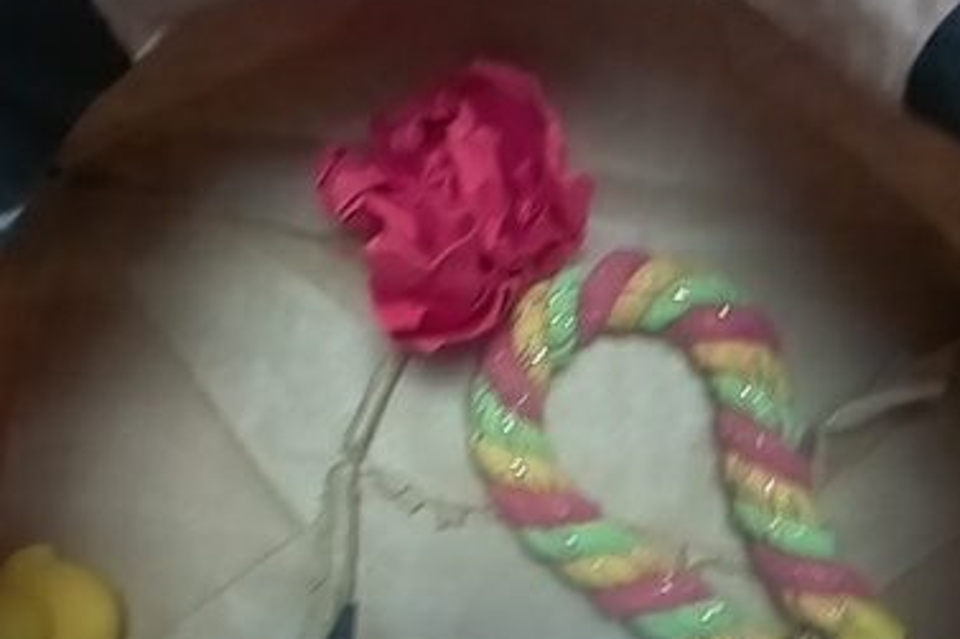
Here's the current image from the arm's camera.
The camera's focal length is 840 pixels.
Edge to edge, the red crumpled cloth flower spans five centimetres.
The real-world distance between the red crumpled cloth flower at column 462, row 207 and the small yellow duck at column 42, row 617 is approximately thirteen centimetres.
